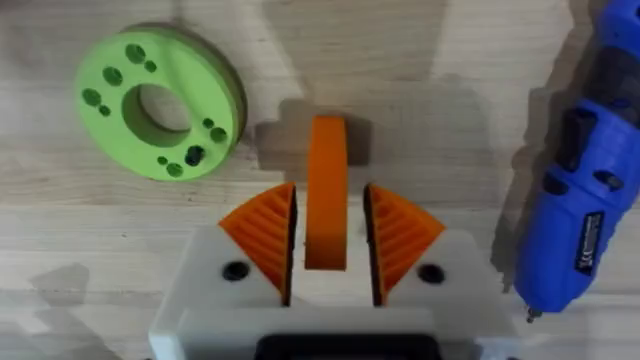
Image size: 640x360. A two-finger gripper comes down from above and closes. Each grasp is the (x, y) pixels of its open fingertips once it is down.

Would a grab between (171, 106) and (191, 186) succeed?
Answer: Yes

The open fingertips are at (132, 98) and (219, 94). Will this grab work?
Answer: No

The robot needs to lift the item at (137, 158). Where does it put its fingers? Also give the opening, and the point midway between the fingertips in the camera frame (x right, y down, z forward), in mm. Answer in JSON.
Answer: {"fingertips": [[87, 28], [164, 99]], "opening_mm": 51, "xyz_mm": [-110, -60, 203]}

